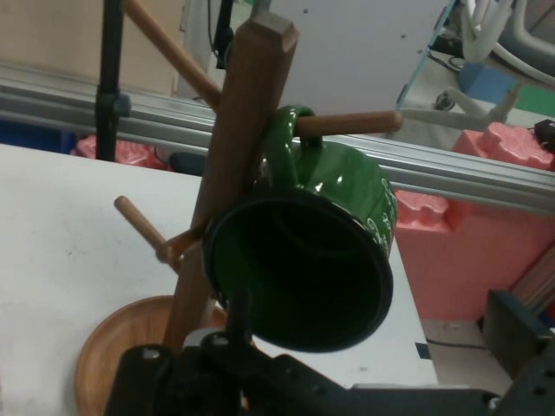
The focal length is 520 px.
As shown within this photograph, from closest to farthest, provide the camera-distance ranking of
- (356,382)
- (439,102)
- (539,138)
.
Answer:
(356,382) < (539,138) < (439,102)

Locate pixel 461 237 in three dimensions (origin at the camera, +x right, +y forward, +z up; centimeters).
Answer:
(38.7, 111.3, -6.4)

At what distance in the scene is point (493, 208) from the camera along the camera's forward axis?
3.485 feet

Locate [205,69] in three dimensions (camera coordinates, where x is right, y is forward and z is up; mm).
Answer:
(-132, 950, 249)

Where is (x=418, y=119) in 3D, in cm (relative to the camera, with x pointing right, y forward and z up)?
(51.1, 192.0, 32.3)

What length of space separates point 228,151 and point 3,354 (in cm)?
29.3

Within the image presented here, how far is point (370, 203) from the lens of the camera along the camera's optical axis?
0.807ft

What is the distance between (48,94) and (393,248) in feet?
1.688

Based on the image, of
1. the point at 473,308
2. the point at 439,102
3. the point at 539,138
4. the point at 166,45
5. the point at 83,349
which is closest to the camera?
the point at 166,45

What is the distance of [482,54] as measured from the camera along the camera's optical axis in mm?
1501

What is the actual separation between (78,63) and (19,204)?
0.327 m

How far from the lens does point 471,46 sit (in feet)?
5.021

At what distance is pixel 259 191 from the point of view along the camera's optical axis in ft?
0.759

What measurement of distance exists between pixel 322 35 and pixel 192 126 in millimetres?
323

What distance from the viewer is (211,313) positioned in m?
0.364

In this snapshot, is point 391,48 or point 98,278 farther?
point 391,48

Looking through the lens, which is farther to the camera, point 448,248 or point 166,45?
point 448,248

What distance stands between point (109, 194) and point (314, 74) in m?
0.548

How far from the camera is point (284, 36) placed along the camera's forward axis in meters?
0.219

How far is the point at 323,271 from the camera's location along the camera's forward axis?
304 mm

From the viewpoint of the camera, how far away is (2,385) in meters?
0.404

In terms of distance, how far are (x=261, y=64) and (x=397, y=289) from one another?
1.353 ft

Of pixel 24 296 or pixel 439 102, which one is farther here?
pixel 439 102
